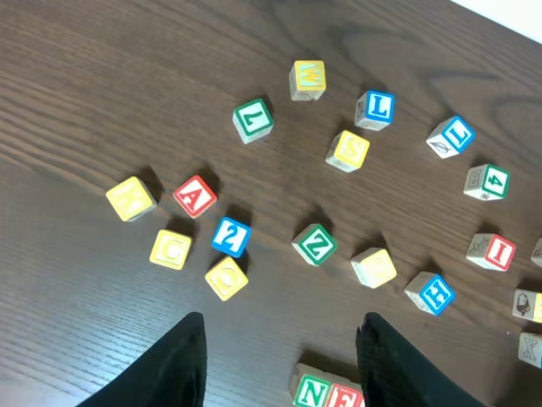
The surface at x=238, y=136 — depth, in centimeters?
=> 37.8
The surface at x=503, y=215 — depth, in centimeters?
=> 41.6
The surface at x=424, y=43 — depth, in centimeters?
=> 41.8
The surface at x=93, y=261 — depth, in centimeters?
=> 34.9
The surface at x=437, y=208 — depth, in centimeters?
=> 40.4
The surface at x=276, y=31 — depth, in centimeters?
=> 39.3
